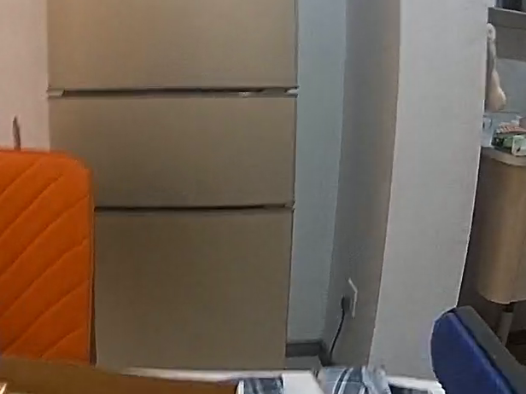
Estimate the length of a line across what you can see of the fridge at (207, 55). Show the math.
Physical span: about 50.6 cm
Edge pixels: (49, 55), (295, 55)
Apparent span = 295 - 49 = 246 px
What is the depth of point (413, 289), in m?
1.234
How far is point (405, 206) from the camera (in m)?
1.191
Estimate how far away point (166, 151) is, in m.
1.072
